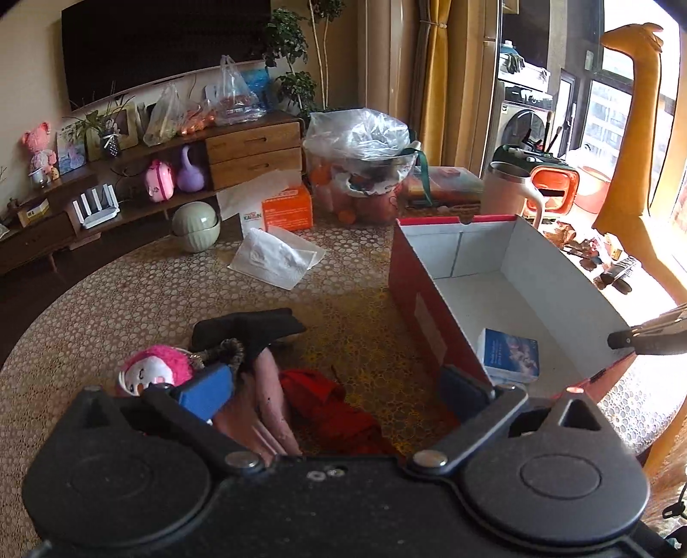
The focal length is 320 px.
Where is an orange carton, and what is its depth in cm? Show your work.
Position in the image: (287, 208)
Edges: (261, 210), (311, 204)
Apparent size = sqrt((311 - 261)^2 + (210 - 204)^2) = 50 px
Physical size ≈ 8.7 cm
Depth = focal length * physical size / apparent size = 320 * 8.7 / 50 = 55.7 cm
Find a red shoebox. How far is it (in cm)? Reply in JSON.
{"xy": [412, 301], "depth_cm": 35.1}
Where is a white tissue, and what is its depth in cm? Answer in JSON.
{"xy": [275, 258], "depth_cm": 48.6}
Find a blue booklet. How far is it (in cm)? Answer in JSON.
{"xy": [511, 354], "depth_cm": 31.0}
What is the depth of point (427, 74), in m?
1.326
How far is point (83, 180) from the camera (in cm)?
121.4
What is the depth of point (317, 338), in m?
0.381
